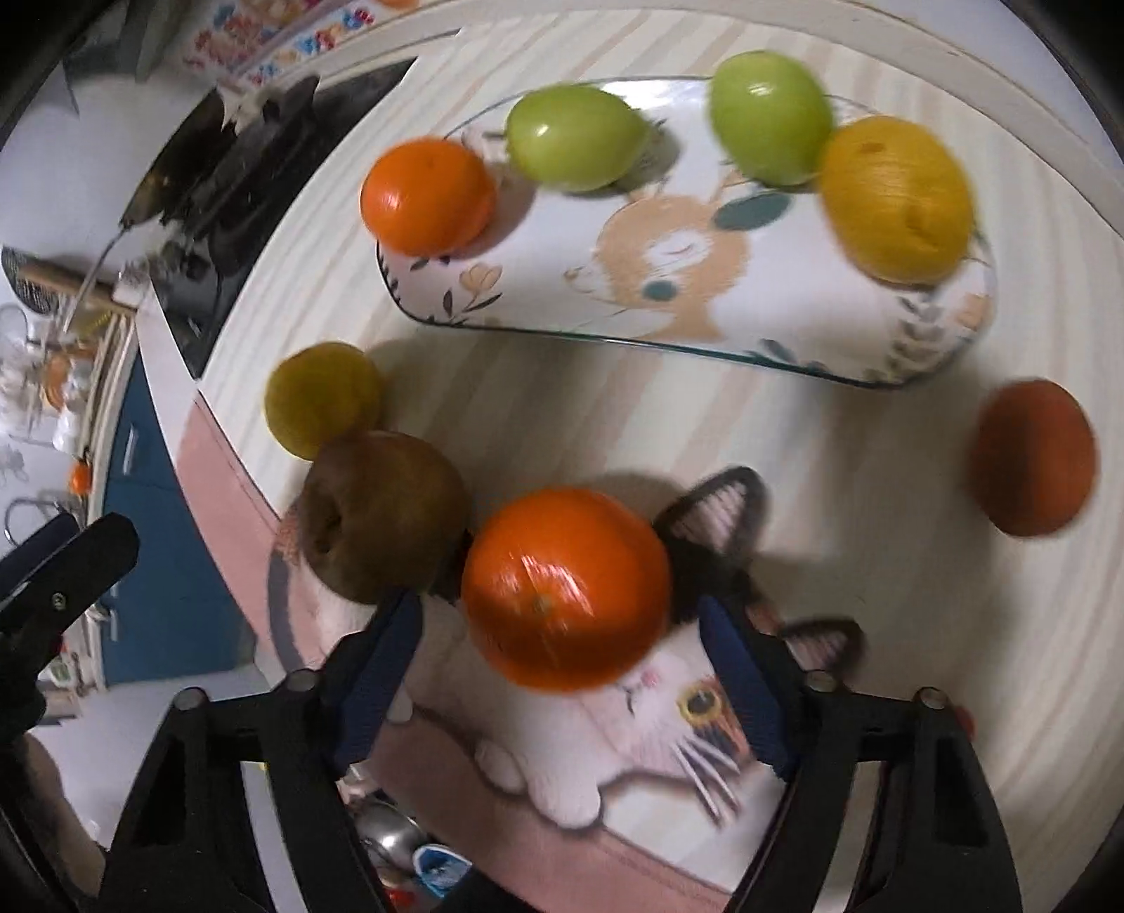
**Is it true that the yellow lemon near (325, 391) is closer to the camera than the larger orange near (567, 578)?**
no

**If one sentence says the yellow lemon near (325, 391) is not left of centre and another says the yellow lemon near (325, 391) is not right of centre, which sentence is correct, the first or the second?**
the second

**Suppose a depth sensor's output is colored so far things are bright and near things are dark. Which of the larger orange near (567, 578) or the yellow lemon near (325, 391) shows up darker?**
the larger orange

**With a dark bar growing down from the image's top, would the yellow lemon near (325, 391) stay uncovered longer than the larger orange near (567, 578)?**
no

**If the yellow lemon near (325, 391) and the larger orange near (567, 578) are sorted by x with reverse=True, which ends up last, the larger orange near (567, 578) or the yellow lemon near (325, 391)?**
the yellow lemon

